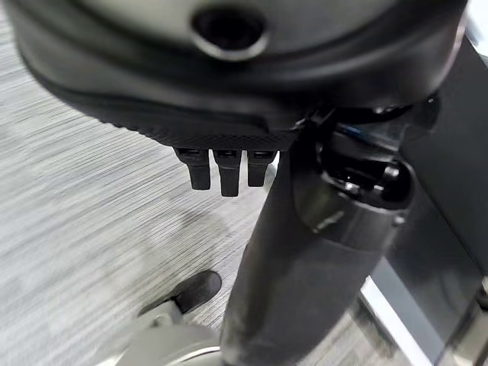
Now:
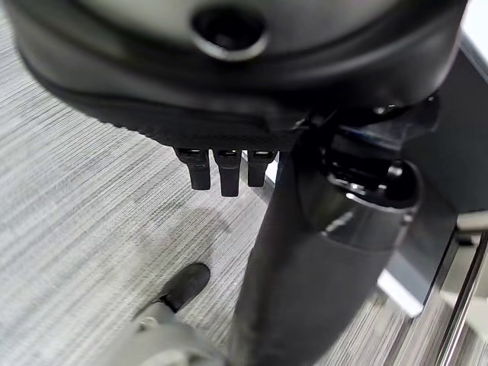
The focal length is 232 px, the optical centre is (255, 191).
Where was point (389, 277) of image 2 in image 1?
[402, 329]
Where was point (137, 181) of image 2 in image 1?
[172, 181]
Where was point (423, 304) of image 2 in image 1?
[434, 365]
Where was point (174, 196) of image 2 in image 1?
[202, 202]
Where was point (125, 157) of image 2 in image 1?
[166, 158]
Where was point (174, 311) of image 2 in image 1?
[182, 313]
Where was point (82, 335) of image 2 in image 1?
[91, 318]
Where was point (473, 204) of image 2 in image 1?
out of view
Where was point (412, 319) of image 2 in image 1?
out of view
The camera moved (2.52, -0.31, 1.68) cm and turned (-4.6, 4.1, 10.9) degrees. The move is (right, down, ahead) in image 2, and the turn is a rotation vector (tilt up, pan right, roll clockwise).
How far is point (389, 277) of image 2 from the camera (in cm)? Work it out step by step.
In image 1: (402, 329)
Lens distortion: small
Corrected for the turn = (402, 329) rotated by (4.6, -4.1, -10.9) degrees = (394, 274)
Shift in x = 394 - 389 = 5 px, too small to triangulate
Estimated depth ~ 57.9 cm
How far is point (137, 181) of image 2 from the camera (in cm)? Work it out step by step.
In image 1: (172, 181)
Lens distortion: small
Corrected for the turn = (172, 181) rotated by (4.6, -4.1, -10.9) degrees = (150, 180)
Shift in x = 150 - 137 = 13 px
Pixels from centre = 150 - 255 = -105 px
Depth = (focal length * move right - pixels from centre * move ahead) / shift = (232 * 2.52 - (-105) * 1.68) / 13 = (584.64 - (-176.4)) / 13 = 761.04 / 13 = 58.5 cm
